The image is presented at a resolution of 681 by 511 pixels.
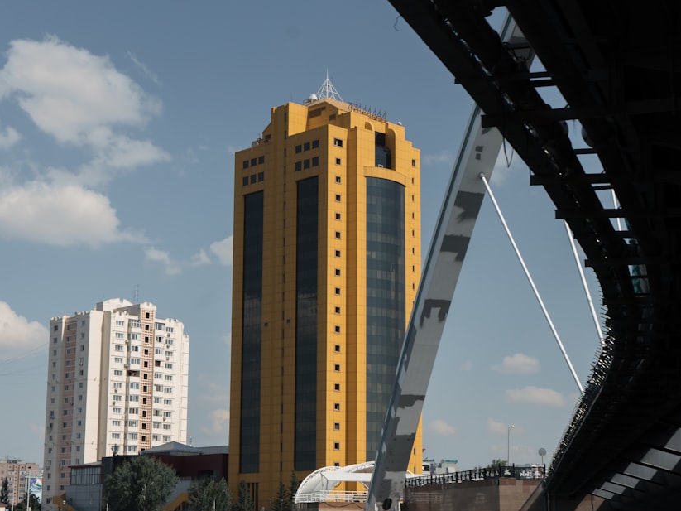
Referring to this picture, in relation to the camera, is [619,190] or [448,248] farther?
[448,248]

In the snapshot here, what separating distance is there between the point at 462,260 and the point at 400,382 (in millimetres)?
6669

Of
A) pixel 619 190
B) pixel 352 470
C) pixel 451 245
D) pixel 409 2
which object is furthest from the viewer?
pixel 352 470

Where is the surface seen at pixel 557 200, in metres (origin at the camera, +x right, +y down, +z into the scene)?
(2.85, -0.72, 14.09)

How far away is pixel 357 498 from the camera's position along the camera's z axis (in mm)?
62913

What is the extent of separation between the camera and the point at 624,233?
16388 mm

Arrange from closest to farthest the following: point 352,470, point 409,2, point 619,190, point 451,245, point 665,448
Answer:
point 409,2
point 619,190
point 665,448
point 451,245
point 352,470

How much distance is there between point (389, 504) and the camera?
51.9 meters

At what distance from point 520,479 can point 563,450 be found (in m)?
9.83

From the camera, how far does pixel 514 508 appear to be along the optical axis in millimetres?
46121

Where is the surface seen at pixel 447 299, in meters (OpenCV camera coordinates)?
(4.50, 1.85, 45.15)

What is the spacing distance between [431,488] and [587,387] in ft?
80.3

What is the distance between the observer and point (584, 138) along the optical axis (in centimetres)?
1257

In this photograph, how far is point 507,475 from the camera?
49.2 meters

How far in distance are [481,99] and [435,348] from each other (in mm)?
35415

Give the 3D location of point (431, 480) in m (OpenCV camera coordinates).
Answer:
(4.78, 11.81, 56.10)

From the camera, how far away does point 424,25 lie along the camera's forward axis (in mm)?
9576

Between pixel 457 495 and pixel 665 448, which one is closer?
pixel 665 448

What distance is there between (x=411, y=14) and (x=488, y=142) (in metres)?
31.1

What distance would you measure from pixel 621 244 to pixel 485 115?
19.2ft

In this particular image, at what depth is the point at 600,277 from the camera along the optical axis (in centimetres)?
1807

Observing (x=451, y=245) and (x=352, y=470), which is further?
(x=352, y=470)

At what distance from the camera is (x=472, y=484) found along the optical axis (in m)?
48.7
